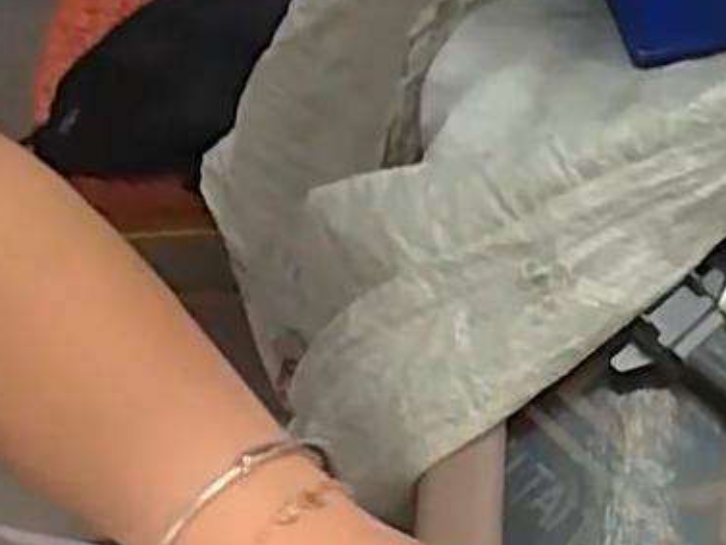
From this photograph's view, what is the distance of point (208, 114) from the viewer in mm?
857

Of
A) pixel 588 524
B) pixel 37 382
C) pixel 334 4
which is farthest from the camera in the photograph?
pixel 334 4

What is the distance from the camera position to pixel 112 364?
33.7 centimetres

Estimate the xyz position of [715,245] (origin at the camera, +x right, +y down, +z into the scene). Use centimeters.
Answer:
(13.8, -1.0, 41.7)

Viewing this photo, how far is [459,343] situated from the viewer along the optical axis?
411mm

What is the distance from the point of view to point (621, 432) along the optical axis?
40.6 centimetres

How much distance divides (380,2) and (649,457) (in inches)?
12.23

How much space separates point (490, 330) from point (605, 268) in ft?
0.16

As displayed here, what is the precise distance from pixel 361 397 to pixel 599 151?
0.13 metres

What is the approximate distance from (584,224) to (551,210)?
0.01m

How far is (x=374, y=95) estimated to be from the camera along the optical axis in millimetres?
652

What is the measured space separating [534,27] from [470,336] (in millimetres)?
176

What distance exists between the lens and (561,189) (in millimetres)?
400

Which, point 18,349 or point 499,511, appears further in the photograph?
point 499,511

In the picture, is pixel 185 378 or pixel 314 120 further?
pixel 314 120

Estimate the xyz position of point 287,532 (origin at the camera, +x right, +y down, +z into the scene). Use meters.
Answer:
(-0.019, 0.070, 0.311)

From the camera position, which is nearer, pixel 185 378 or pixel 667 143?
pixel 185 378

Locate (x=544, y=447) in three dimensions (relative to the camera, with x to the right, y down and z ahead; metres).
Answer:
(0.068, 0.065, 0.409)

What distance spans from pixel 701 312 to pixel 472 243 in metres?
0.09

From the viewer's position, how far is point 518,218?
405 mm

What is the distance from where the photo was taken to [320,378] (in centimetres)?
46.1

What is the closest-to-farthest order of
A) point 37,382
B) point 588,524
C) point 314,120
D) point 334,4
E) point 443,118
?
point 37,382 < point 588,524 < point 443,118 < point 334,4 < point 314,120

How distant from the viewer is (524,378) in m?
0.40
